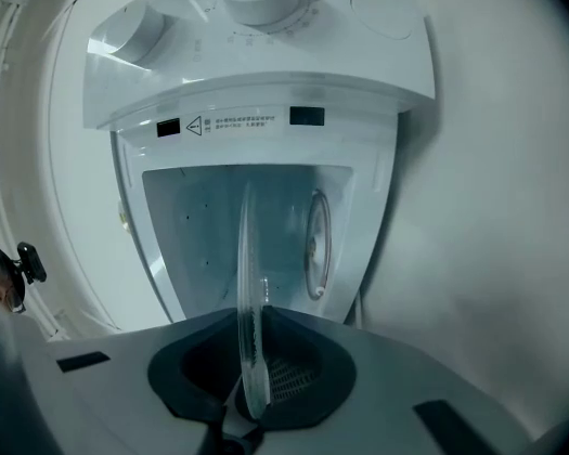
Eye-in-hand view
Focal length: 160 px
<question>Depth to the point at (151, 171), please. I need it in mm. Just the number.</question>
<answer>116</answer>
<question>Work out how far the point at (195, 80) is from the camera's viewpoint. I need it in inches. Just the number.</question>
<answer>2.5</answer>
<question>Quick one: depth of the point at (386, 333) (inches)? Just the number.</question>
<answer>5.8</answer>
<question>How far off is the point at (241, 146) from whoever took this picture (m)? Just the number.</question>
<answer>0.098</answer>
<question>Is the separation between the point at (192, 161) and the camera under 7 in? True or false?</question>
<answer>true</answer>
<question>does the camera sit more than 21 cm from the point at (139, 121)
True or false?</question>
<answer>false</answer>
